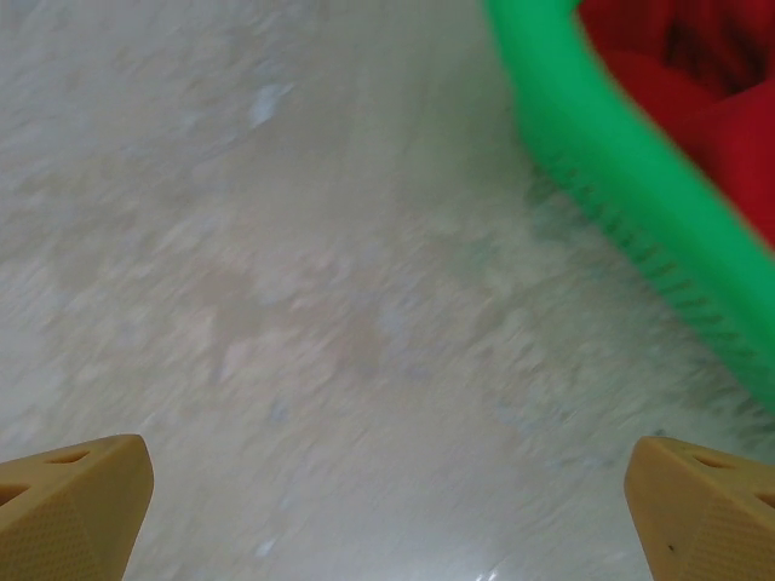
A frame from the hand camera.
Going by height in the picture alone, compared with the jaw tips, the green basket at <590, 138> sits higher.
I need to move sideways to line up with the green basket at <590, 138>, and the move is 5.1 centimetres to the right.
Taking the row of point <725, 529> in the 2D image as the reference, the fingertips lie above it.
